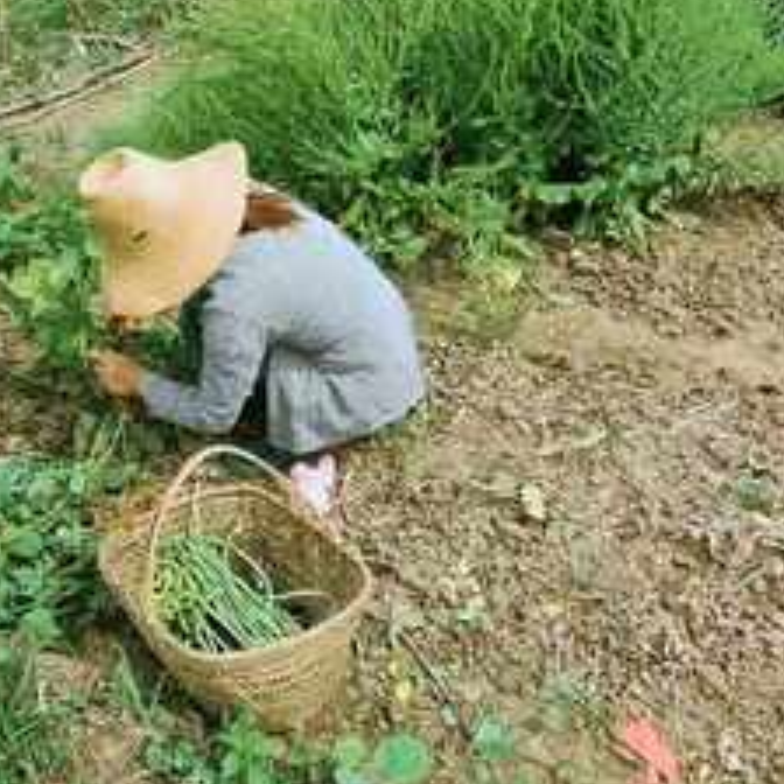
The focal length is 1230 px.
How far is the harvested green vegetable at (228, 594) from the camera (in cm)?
241.2
